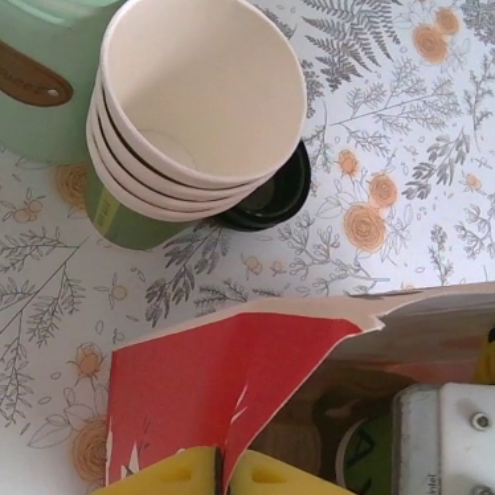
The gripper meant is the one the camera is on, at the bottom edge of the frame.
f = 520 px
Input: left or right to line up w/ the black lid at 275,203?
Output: Relative to the gripper, the black lid at 275,203 is on the right.
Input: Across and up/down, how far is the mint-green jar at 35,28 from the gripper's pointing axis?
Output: Aligning the claw with the mint-green jar at 35,28 in gripper coordinates takes 77 mm left and 76 mm up.
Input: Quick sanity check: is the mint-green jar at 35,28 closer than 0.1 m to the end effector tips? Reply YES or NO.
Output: NO
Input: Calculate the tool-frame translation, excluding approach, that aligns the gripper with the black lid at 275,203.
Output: To center the black lid at 275,203 on the tool axis, the gripper moves 43 mm right and 35 mm down.
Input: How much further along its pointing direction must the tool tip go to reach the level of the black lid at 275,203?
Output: Along the tool axis, the black lid at 275,203 sits beyond the tool tip by 286 mm.
